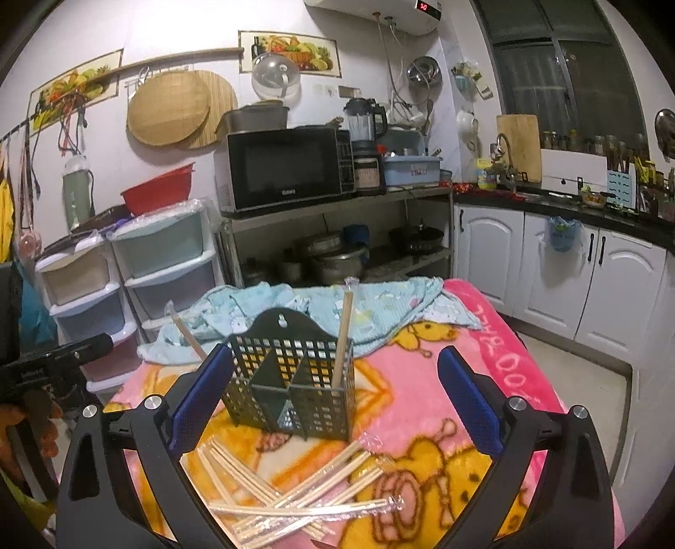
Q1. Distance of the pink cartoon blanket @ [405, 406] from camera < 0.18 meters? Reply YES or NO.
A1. NO

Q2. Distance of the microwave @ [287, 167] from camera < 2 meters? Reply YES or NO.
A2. YES

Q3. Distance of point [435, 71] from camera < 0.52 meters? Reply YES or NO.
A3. NO

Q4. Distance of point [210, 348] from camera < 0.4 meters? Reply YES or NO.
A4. NO

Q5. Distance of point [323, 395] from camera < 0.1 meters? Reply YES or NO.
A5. NO

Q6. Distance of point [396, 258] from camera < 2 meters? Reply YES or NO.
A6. YES

